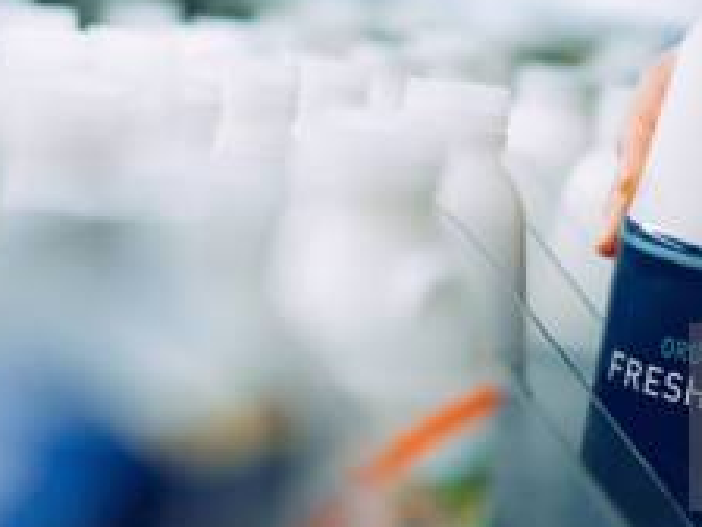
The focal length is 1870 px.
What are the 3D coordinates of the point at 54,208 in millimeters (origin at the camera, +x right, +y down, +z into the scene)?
(-89, -17, 575)

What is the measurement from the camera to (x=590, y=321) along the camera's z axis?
96 centimetres

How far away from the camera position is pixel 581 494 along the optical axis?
673 millimetres

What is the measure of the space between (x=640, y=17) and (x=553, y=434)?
1908 millimetres

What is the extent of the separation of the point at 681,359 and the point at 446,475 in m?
0.20

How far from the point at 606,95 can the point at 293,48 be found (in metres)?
0.19

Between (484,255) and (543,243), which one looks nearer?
(484,255)

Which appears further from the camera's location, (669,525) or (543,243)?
(543,243)

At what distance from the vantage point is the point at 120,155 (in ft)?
1.96

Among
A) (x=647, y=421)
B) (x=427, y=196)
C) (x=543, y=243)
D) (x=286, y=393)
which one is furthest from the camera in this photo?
(x=543, y=243)

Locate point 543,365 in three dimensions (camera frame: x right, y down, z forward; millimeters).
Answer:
(84, 44, 811)

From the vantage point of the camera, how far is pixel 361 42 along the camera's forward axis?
1.31 metres

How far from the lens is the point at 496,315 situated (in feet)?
2.30

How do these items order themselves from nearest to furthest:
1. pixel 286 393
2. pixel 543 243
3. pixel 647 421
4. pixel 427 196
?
pixel 286 393 < pixel 427 196 < pixel 647 421 < pixel 543 243

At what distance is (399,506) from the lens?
1.94ft

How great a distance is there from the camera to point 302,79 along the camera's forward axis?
913 mm

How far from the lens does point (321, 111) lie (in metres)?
0.83

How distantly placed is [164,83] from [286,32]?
494mm

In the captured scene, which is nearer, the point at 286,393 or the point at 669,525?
the point at 286,393

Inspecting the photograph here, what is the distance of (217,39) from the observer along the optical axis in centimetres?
98

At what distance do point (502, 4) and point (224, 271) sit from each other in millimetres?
1555

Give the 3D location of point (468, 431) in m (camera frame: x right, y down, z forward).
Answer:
(0.04, 0.06, 0.63)

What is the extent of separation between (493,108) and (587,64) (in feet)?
2.34
